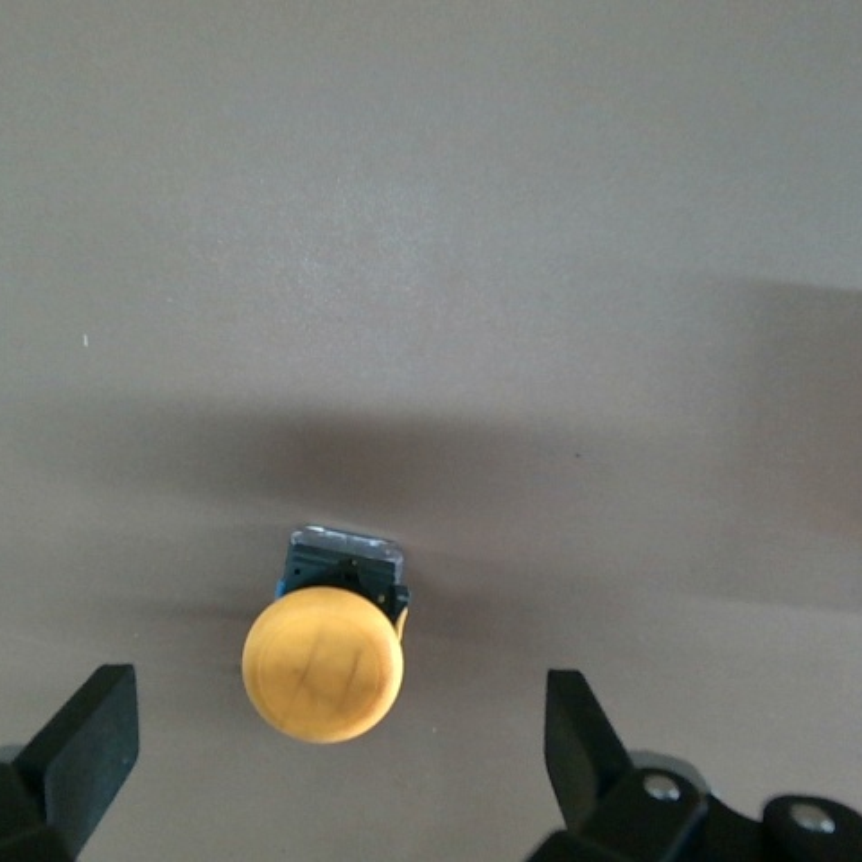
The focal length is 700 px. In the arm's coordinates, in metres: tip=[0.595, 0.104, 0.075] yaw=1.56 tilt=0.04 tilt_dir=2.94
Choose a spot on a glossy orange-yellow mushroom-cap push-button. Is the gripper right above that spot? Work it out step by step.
Glossy orange-yellow mushroom-cap push-button: pixel (325, 667)
Spot straight below the gripper: (348, 686)
Offset right in the picture ≈ -0.006 m
Offset up in the picture ≈ 0.005 m
Picture right, in the arm's axes = (cos(yaw), sin(yaw)) = (cos(1.56), sin(1.56)) = (0.011, 1.000)
Picture up, in the arm's axes = (-sin(yaw), cos(yaw)) = (-1.000, 0.011)
Move = offset right × picture right + offset up × picture up = -0.006 × (0.011, 1.000) + 0.005 × (-1.000, 0.011) = (-0.005, -0.006) m
Goal = tip + move = (0.595, 0.104) + (-0.005, -0.006) = (0.590, 0.098) m
Distance to move = √((-0.005)² + (-0.006)²) = 0.008 m
Lined up (within 0.02 m)? 0.008 < 0.02, so yes
